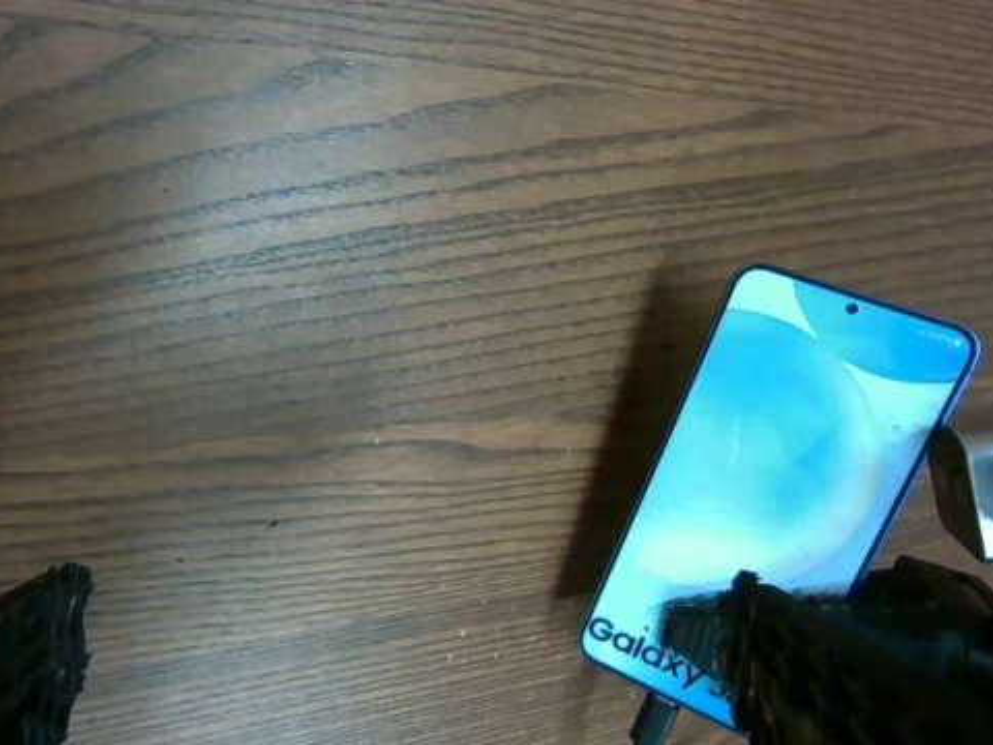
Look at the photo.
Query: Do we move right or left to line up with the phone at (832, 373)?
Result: Right
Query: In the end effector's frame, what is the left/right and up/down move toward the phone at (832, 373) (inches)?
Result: 5.6 inches right and 1.0 inches down
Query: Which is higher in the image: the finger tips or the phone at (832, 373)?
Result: The phone at (832, 373)
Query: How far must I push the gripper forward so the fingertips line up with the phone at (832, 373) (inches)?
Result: Approx. 5.2 inches
